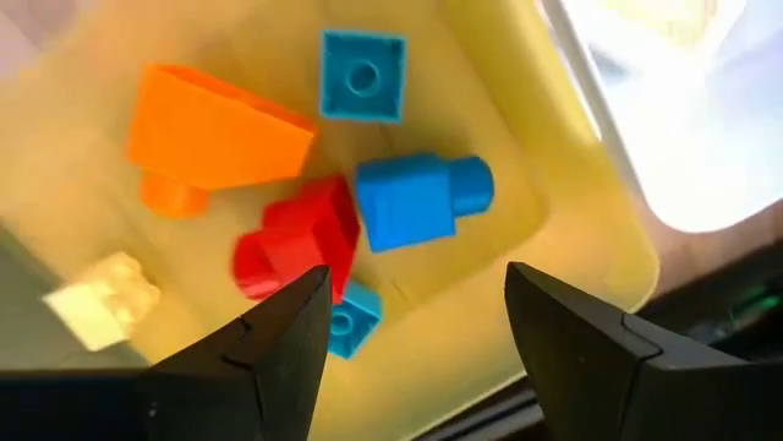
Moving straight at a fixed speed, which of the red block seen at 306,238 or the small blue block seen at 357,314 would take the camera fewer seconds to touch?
The red block.

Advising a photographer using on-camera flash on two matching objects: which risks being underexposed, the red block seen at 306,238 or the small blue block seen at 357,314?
The small blue block.

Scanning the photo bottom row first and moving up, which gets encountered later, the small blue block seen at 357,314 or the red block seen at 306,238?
The red block.

